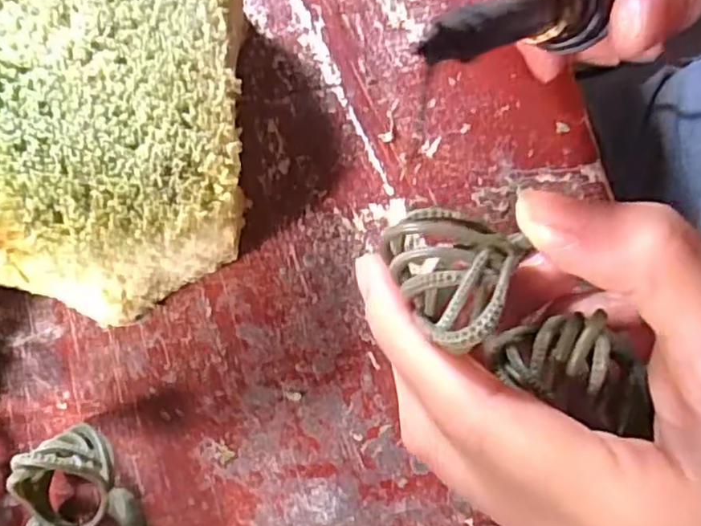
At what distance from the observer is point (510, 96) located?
0.213 metres

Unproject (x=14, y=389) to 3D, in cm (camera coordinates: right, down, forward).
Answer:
(-9.8, 3.7, 17.2)

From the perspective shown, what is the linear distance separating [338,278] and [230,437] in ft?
0.185

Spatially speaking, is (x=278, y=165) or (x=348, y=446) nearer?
(x=348, y=446)

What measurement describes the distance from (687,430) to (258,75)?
0.155 metres

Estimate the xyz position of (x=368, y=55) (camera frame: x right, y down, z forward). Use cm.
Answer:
(0.5, -6.8, 21.4)

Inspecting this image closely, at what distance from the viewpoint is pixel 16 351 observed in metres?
0.175

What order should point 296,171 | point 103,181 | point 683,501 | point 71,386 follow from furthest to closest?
point 296,171 → point 71,386 → point 103,181 → point 683,501

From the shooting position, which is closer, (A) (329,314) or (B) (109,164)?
(B) (109,164)

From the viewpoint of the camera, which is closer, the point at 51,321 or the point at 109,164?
the point at 109,164

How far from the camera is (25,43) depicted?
0.525 feet

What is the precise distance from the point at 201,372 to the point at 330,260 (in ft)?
0.166

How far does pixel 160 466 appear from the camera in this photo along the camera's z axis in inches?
6.68

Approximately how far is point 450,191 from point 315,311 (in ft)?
0.185

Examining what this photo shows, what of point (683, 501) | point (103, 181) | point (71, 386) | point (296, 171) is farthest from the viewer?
point (296, 171)

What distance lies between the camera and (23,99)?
0.154 meters

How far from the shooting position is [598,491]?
11.9cm

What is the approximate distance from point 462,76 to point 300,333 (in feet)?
0.328

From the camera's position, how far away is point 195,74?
15.9 cm

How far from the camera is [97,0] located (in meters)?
0.164

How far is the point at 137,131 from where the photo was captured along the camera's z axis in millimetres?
154

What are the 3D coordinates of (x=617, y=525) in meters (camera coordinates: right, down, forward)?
(0.047, 0.047, 0.117)

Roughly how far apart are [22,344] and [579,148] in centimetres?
18.0
